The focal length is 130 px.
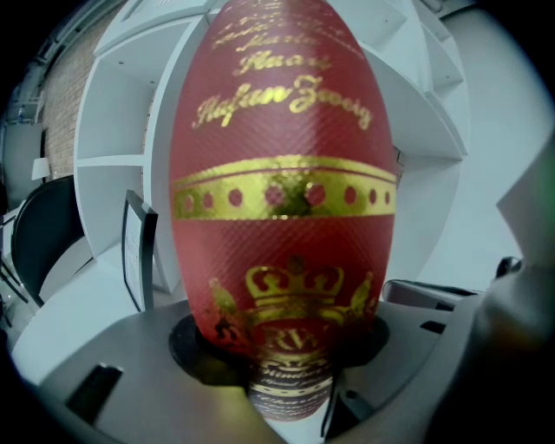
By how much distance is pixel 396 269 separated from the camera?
0.39m

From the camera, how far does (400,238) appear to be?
0.40 metres
